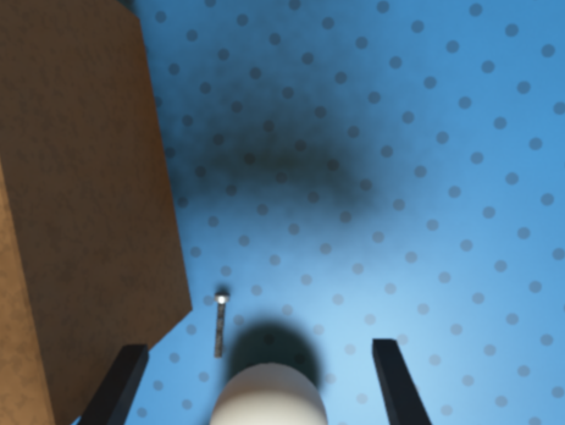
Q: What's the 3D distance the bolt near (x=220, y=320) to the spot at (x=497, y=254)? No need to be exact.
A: around 13 centimeters
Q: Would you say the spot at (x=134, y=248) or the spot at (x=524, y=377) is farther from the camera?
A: the spot at (x=524, y=377)
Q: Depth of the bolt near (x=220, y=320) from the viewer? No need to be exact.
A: around 19 centimeters
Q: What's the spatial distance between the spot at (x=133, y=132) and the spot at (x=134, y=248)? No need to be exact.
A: around 5 centimeters
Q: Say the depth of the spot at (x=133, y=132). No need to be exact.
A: around 17 centimeters
